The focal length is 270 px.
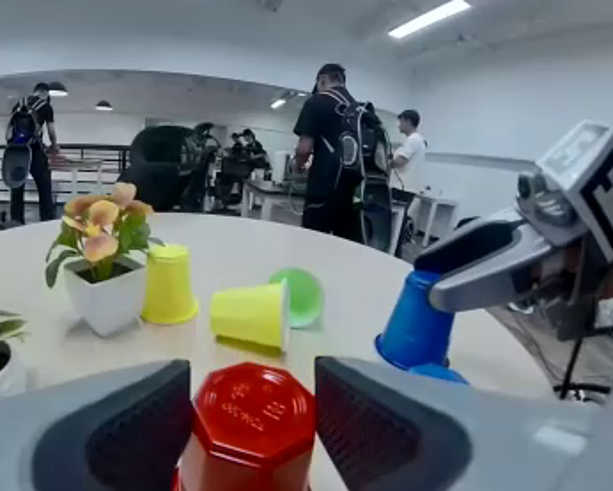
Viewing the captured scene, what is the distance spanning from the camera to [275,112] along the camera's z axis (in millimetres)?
4463

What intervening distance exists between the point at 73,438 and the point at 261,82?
14.603ft

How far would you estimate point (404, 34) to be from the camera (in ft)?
9.832

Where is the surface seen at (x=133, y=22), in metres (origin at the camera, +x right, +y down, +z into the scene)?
(-2.312, -3.208, 2.558)

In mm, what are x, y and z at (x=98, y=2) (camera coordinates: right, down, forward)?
(-2769, -3479, 2182)

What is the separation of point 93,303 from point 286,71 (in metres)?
4.468

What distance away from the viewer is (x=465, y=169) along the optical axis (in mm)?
3953

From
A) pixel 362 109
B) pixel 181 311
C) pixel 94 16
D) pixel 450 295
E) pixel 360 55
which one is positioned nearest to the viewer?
pixel 450 295

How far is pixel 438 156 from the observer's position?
4338mm

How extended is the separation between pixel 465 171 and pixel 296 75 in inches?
119.26

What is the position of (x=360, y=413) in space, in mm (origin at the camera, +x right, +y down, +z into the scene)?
(17, 48, 72)

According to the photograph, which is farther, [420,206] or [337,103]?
[420,206]

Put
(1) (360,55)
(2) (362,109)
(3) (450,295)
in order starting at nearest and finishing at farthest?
(3) (450,295)
(2) (362,109)
(1) (360,55)

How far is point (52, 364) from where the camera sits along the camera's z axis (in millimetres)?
163

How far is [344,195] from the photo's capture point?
1.500 metres

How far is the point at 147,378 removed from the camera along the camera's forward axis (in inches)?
2.58

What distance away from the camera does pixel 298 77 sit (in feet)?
12.499

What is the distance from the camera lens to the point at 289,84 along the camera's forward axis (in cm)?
380.9

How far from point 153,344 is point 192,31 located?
443.8 cm

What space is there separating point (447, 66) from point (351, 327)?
204.02 inches

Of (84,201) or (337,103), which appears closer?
(84,201)

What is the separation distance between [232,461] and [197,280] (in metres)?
0.343

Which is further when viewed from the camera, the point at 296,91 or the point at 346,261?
the point at 296,91
